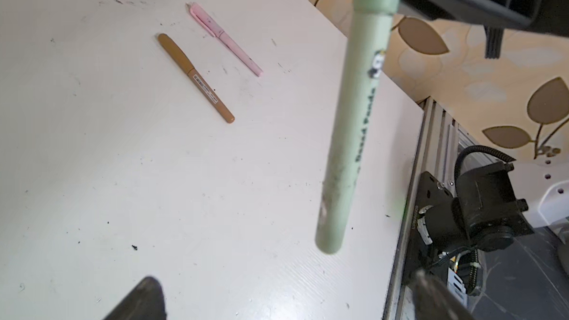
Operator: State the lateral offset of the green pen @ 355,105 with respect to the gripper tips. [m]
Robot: Right: 0.020 m.
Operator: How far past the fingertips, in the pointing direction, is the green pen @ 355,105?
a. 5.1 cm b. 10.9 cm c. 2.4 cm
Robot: c
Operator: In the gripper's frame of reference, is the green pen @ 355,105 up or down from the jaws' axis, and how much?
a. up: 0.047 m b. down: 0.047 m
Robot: a
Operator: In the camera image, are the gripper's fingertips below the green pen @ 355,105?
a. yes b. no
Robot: a
